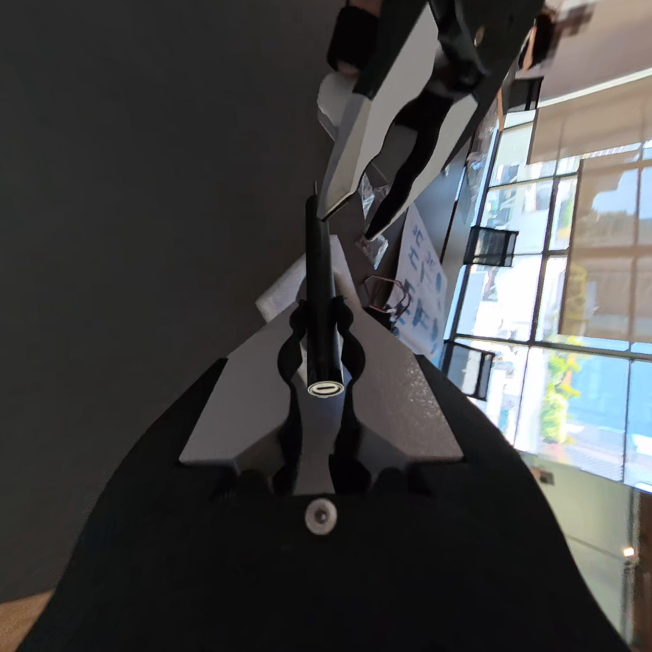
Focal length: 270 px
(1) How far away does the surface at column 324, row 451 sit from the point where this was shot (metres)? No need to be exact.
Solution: 0.33 metres
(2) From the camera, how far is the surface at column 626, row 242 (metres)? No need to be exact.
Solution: 3.04 metres
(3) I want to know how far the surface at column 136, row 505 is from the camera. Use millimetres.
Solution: 56 millimetres
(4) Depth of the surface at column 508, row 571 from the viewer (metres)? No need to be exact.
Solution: 0.04 metres
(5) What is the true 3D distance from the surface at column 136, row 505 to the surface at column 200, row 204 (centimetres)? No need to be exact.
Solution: 18 centimetres
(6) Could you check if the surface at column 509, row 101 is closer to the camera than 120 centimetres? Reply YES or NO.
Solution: NO
